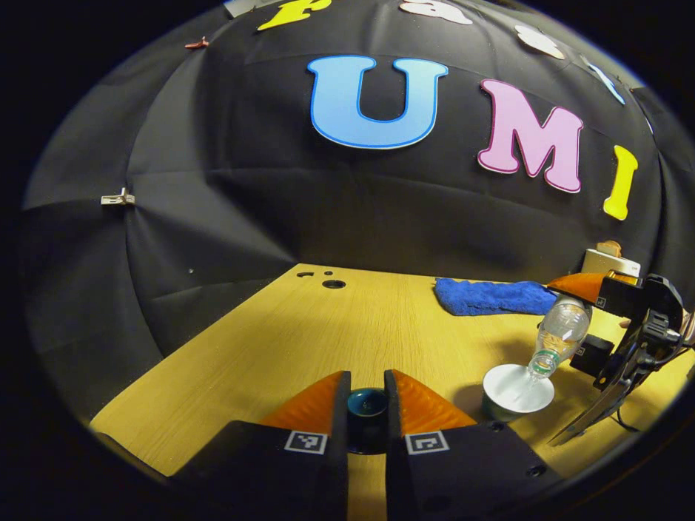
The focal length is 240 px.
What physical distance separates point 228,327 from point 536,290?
687 millimetres

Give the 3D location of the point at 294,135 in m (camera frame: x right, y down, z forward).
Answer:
(-0.133, -0.343, 0.488)

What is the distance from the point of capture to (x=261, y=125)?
48.1 centimetres

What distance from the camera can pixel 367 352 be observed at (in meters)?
0.30

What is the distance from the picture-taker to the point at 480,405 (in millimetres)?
182

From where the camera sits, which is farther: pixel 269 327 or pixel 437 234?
pixel 437 234

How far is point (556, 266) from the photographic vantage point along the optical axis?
0.52 meters

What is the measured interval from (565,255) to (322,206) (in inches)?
29.37

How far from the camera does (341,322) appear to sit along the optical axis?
38.1 centimetres

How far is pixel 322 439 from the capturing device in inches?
2.46

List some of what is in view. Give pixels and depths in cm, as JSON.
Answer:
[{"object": "wooden table", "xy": [302, 342], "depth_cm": 31.2}, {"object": "teacup", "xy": [516, 389], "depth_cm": 16.0}]

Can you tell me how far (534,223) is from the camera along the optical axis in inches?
19.05

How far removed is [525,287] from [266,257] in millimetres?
718

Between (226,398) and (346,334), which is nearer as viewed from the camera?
(226,398)

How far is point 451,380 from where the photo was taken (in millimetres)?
234

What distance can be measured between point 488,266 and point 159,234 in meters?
0.90

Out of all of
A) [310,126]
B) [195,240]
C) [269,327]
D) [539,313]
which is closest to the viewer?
[269,327]

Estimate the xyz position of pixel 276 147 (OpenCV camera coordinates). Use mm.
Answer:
(-179, -317, 508)
